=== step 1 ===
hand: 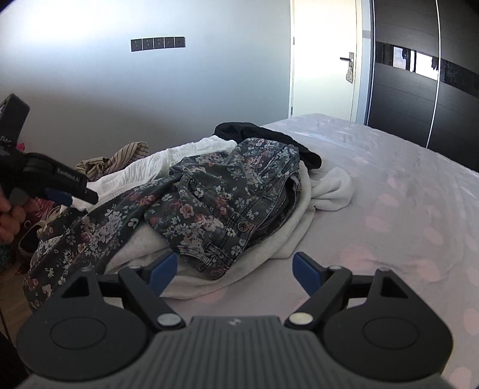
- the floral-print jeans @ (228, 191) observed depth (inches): 15.4
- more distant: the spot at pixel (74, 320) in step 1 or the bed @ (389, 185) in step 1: bed @ (389, 185) in step 1
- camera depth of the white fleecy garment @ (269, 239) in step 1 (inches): 15.2
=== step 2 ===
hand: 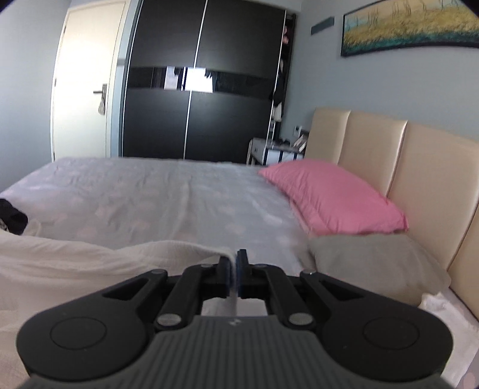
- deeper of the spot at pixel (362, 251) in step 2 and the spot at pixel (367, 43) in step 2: spot at pixel (367, 43) in step 2
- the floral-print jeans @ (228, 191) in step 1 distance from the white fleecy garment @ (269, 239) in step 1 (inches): 4.4
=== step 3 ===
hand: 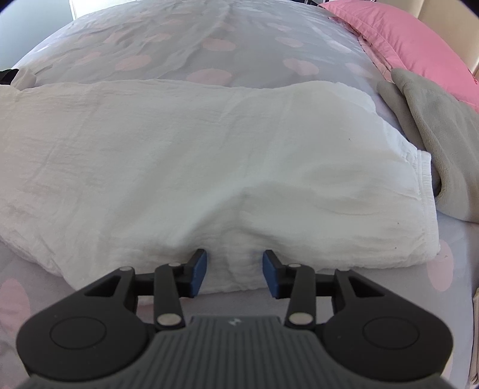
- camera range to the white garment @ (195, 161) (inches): 8.2
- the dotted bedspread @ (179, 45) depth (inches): 15.4
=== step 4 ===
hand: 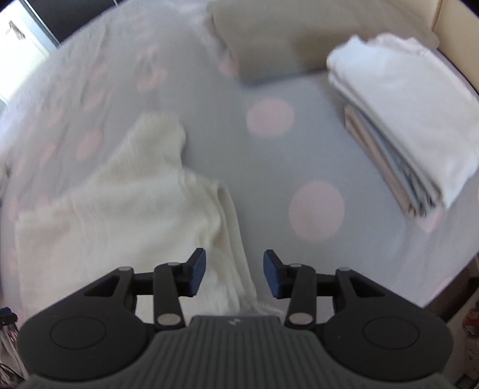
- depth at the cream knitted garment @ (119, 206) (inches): 10.3
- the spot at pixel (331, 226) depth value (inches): 9.7
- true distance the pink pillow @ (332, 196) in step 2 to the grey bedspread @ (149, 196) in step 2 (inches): 29.7
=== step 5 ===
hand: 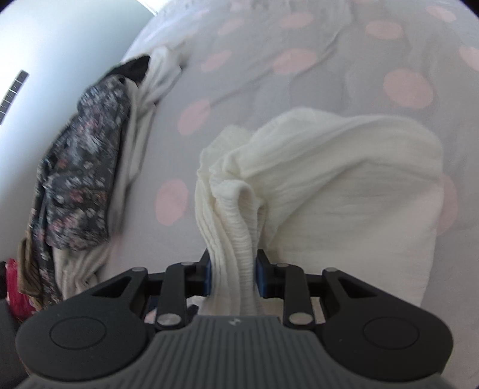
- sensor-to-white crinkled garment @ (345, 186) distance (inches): 6.7
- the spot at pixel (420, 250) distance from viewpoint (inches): 5.6
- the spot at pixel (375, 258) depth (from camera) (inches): 6.1
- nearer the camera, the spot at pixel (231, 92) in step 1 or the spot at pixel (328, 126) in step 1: spot at pixel (328, 126) in step 1
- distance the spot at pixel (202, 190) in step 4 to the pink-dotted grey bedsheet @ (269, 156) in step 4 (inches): 4.1
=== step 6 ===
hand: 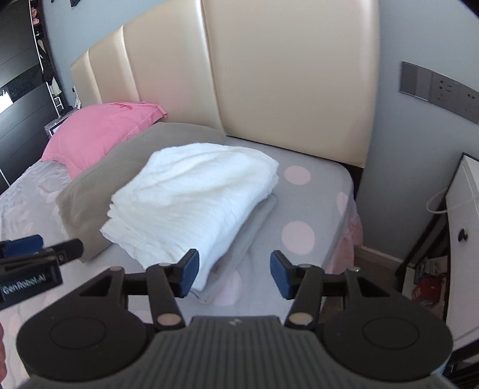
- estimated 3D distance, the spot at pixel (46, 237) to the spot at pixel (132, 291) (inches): 27.1
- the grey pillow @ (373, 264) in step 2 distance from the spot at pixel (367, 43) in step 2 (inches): 54.0
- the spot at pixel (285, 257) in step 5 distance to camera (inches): 7.4
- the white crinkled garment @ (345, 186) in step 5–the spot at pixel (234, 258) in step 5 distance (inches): 4.3
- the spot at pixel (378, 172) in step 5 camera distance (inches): 6.3
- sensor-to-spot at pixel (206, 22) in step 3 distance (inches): 19.2
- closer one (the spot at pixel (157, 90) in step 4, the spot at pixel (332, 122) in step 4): spot at pixel (332, 122) in step 4
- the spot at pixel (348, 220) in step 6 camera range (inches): 19.9
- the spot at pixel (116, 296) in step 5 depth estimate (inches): 2.8
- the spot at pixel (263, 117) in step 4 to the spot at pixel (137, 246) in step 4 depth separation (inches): 2.5
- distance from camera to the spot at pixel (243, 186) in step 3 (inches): 6.6
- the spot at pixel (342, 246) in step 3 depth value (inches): 6.5
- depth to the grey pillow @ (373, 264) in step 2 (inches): 21.3
